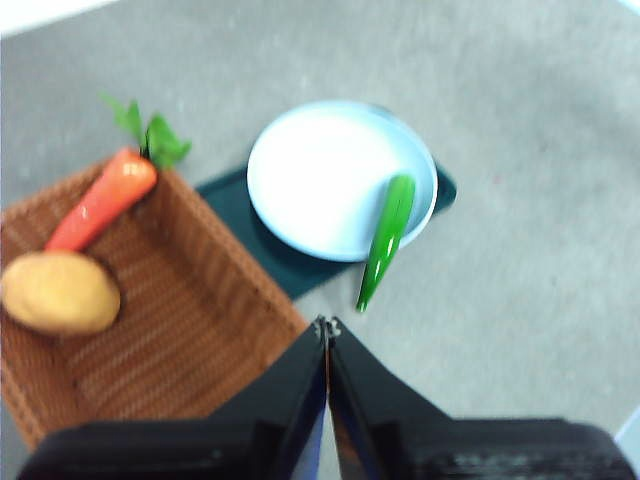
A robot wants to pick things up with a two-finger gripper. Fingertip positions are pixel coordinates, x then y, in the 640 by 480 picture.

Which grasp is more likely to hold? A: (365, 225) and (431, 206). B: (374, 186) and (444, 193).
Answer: B

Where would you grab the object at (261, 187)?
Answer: [[375, 190], [441, 203]]

